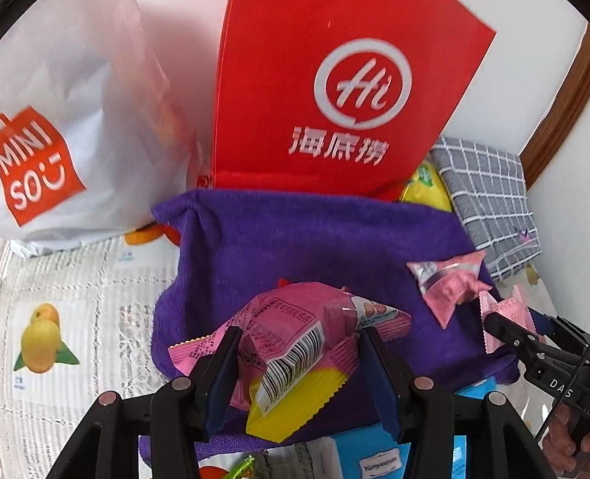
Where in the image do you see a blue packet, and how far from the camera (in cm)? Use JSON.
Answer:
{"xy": [392, 460], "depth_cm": 10.2}

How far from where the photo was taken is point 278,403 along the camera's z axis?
8.5 centimetres

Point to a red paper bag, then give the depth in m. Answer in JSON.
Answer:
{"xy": [349, 76], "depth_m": 0.172}

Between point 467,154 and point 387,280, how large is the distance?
0.906 ft

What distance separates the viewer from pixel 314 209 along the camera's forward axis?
0.265 metres

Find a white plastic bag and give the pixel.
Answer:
(71, 119)

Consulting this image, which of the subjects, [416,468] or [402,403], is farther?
[402,403]

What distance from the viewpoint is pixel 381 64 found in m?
0.165

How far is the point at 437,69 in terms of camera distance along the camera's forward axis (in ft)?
0.554

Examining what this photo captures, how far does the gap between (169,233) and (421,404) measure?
9.48 inches

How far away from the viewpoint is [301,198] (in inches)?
10.08

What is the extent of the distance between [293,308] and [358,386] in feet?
0.408

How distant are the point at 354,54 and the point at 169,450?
9.05 inches

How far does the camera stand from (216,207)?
232 millimetres

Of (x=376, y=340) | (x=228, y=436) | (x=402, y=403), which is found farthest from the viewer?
(x=228, y=436)

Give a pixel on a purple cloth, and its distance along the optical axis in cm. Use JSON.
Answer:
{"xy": [264, 247], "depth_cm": 24.7}

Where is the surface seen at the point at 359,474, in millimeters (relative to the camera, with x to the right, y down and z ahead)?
(35, 126, 96)

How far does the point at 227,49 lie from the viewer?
0.139 meters

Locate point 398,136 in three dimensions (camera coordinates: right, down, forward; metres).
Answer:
(0.099, -0.102, 0.228)

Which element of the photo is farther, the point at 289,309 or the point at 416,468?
the point at 289,309

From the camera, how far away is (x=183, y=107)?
10.14 inches
